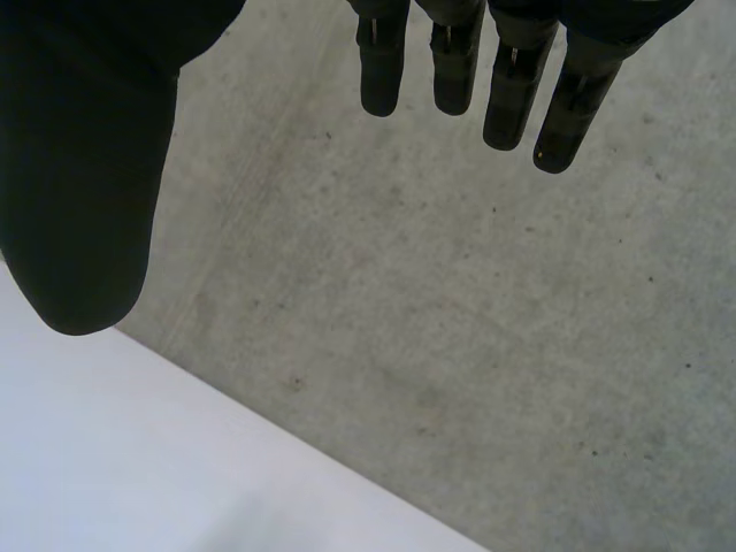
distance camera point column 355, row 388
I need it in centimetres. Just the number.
68.9
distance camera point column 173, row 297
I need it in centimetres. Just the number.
70.8
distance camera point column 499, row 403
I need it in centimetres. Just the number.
66.8
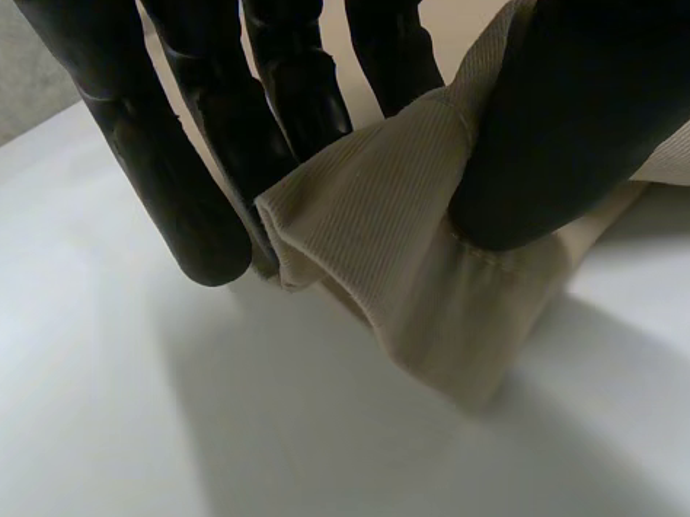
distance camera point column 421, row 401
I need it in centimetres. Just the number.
24.0
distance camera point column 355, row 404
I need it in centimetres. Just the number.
24.8
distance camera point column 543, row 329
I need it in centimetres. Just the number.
24.8
